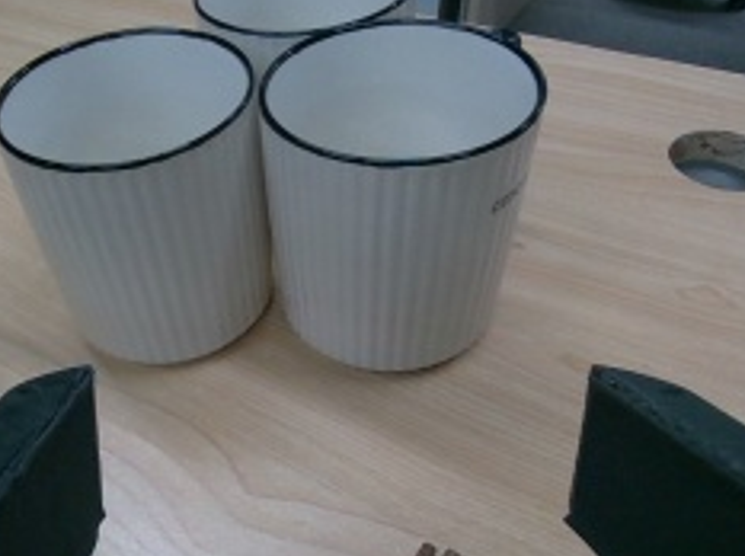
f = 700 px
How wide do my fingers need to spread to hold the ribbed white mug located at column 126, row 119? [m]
About 0.078 m.

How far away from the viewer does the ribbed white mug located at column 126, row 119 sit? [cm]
About 26.6 cm.

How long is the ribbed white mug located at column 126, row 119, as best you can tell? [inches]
About 4.8 in.

